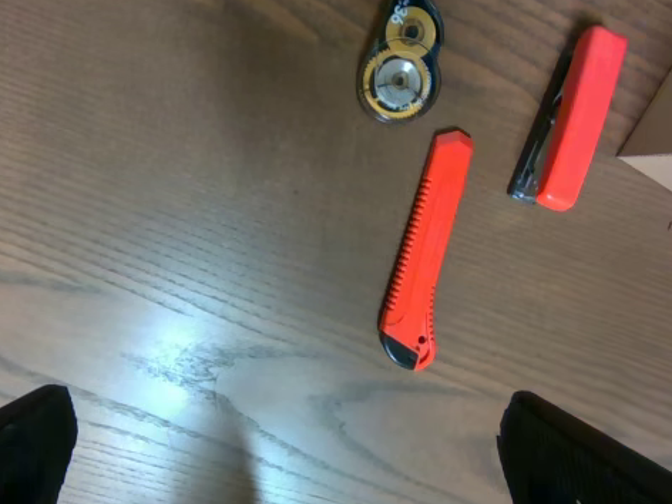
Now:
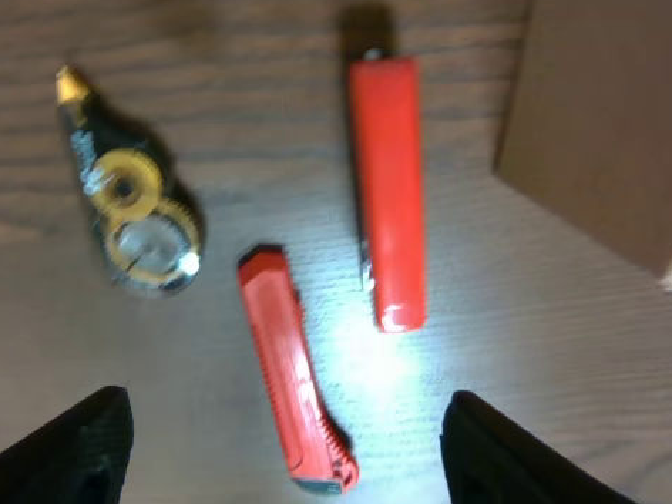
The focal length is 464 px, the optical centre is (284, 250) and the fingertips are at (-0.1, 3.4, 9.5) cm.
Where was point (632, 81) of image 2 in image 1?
out of view
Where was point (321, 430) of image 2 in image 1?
[428, 298]
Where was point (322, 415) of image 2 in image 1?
[435, 285]
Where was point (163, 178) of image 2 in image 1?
[434, 43]
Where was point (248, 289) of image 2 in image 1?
[437, 152]
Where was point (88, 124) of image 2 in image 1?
out of view
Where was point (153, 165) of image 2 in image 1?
[435, 31]
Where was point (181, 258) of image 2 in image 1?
[405, 106]
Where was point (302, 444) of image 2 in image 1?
[410, 303]
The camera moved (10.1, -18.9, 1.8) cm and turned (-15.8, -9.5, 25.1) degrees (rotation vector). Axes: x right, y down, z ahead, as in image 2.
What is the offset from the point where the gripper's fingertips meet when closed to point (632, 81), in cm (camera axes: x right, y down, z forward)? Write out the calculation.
Match in image 1: out of view, so can't triangulate
Depth ≈ 12.2 cm
Right of the camera ≈ 9.3 cm
Down from the camera ≈ -4.5 cm
Offset = (right, down, depth) − fingertips = (9.3, -4.5, 12.2) − (-0.1, 3.4, 9.5) = (9.4, -7.9, 2.7) cm
Is that point where the fingertips would close? no
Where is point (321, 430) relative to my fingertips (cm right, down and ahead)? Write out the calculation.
Match in image 1: (428, 298)
Lens distortion: small
Without the rotation = (428, 298) rotated by (15.8, 9.5, -25.1) degrees = (500, 81)
Disparity in y = 81 − 430 = -349 px
Pixels from centre = 81 − 250 = -169 px
Depth = (focal length × move down − pixels from centre × move ahead) / disparity = (464 × (-18.9) − (-169) × 1.8) / (-349) = (-8769.6 − (-304.2)) / (-349) = -8465.4 / (-349) = 24.3 cm
Right of the camera = (x − centre x) × depth / focal length = (321 − 284) × 24.3 / 464 = 1.9 cm
Down from the camera = (y − centre y) × depth / focal length = (430 − 250) × 24.3 / 464 = 9.4 cm
Offset = (right, down, depth) − fingertips = (1.9, 9.4, 24.3) − (-0.1, 3.4, 9.5) = (2.0, 6.0, 14.8) cm
Is that point where the fingertips would close? no
